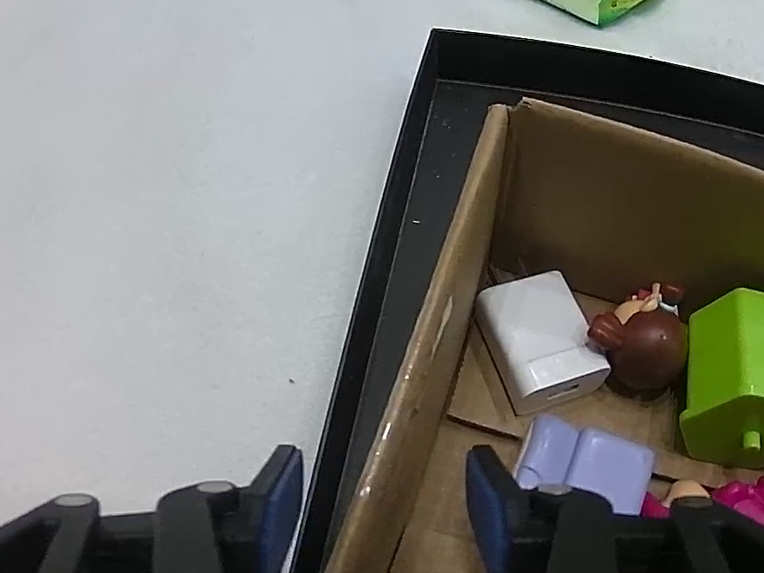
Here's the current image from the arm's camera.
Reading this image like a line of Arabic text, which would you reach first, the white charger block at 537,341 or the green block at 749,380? The green block
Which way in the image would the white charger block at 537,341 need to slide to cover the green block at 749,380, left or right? Right
